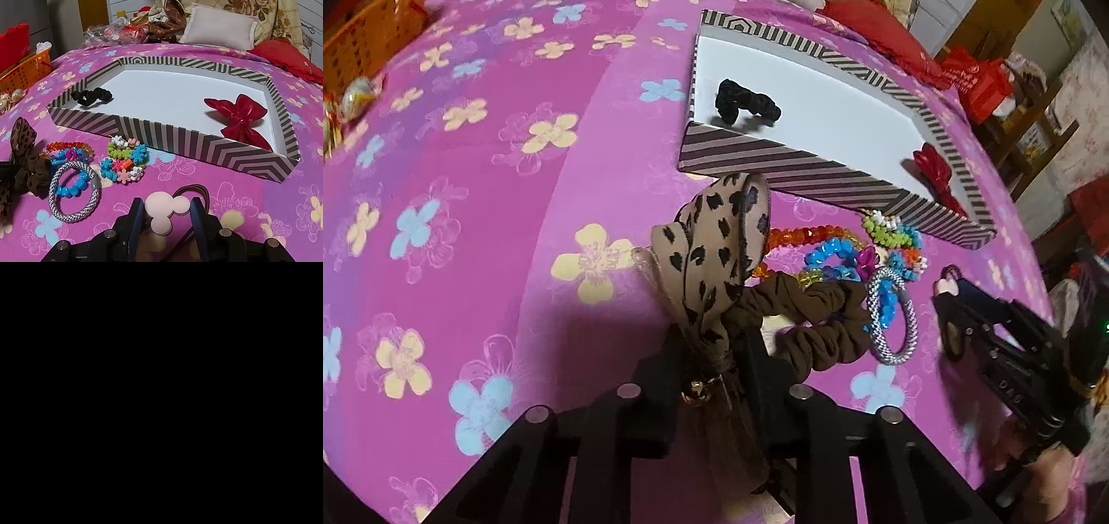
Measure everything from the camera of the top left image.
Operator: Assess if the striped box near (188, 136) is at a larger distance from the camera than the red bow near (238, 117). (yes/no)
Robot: No.
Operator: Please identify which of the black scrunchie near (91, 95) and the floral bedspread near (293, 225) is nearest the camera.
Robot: The floral bedspread.
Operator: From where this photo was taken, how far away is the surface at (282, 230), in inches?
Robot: 3.5 inches.
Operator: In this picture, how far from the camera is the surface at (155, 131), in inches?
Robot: 5.9 inches.
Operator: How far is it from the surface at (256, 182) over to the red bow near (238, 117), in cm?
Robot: 7.7 centimeters.
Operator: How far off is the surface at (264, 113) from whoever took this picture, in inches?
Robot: 7.1 inches.
